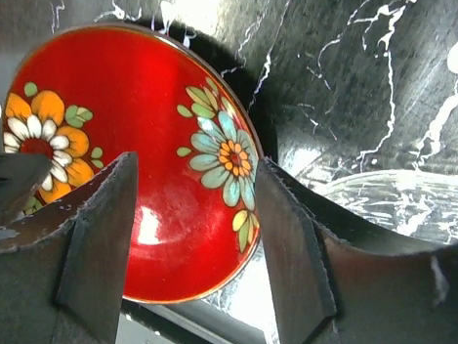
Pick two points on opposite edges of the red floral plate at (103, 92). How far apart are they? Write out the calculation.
Real size ~ 15.2 cm
Opposite edges: (25, 59), (250, 253)
Size in pixels = sqrt((250 - 25)**2 + (253 - 59)**2) = 297 px
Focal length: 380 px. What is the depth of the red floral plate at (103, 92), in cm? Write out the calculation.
Distance from the camera = focal length * real size / size in pixels = 380 * 15.2 / 297 = 19.4 cm
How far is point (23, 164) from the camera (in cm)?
20.6
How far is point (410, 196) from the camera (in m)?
0.170
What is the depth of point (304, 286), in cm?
8.1
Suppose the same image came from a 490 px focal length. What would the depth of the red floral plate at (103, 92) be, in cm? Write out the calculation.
Distance from the camera = focal length * real size / size in pixels = 490 * 15.2 / 297 = 25.1 cm
